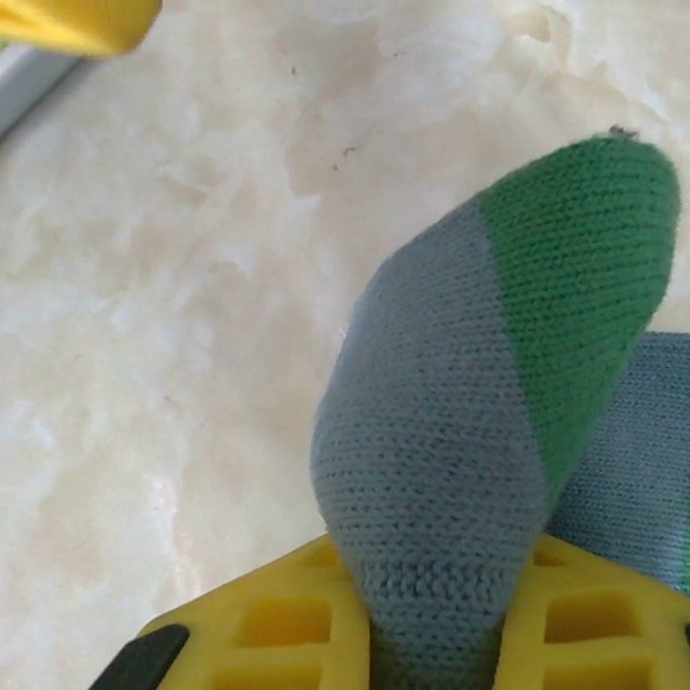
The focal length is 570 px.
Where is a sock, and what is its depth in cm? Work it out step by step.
Position in the image: (493, 331)
Edges: (371, 615), (578, 144)
Span in pixels = √((578 - 371)² + (615 - 144)²) = 514 px
Real span ≈ 6.0 cm
Distance = focal length · real span / span in pixels = 570 · 6.0 / 514 = 6.7 cm
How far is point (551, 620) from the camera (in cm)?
7.0
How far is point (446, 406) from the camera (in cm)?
6.8
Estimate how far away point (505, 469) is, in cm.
6.7
